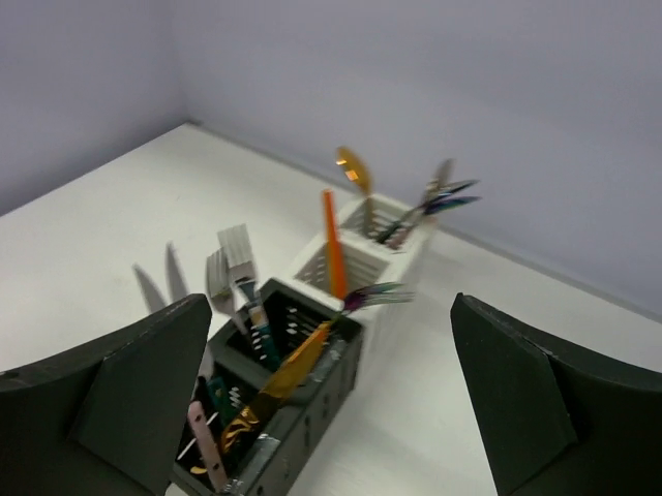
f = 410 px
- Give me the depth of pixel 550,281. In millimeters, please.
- ~601 millimeters
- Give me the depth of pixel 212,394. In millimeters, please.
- ~348 millimeters
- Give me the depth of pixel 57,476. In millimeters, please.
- ~70 millimeters
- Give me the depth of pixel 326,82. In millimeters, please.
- ~666 millimeters
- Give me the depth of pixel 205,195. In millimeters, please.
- ~728 millimeters
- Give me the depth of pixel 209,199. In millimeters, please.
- ~720 millimeters
